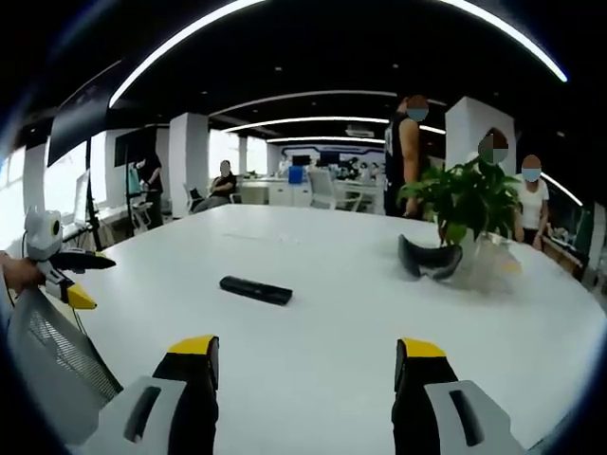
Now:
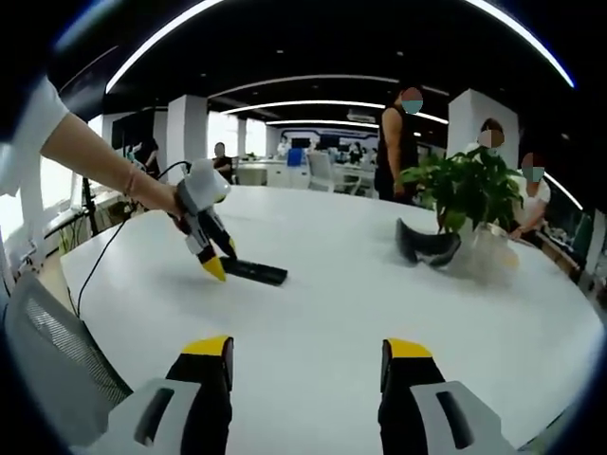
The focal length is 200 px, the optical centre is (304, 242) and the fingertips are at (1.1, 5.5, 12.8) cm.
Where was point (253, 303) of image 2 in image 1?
[259, 321]
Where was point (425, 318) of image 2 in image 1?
[429, 330]
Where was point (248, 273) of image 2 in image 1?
[254, 293]
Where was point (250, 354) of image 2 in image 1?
[257, 369]
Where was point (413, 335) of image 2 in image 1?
[424, 337]
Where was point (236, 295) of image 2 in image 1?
[242, 313]
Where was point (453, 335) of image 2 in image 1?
[458, 345]
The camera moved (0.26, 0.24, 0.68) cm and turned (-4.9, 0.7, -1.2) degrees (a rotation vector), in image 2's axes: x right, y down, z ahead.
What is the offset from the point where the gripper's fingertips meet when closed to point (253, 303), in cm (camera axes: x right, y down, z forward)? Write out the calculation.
Match in image 1: (259, 321)
Lens distortion: small
Corrected for the turn = (259, 321) rotated by (4.9, -0.7, 1.2) degrees = (256, 301)
Disparity in x = 256 − 253 = 3 px, too small to triangulate
Depth by eye ≈ 29.1 cm
Right of the camera ≈ -7.8 cm
Down from the camera ≈ 9.5 cm
From the fingertips = (right, down, depth) − fingertips = (-7.8, 9.5, 29.1) − (1.1, 5.5, 12.8) = (-8.9, 4.0, 16.3) cm
Between the fingers? no
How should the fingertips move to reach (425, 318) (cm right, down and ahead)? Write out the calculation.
Match in image 1: (429, 330)
Lens distortion: too large to triangulate
Depth by eye ≈ 26.3 cm
Right of the camera ≈ 19.4 cm
Down from the camera ≈ 12.2 cm
From the fingertips = (right, down, depth) − fingertips = (19.4, 12.2, 26.3) − (1.1, 5.5, 12.8) = (18.3, 6.7, 13.5) cm
Between the fingers? no
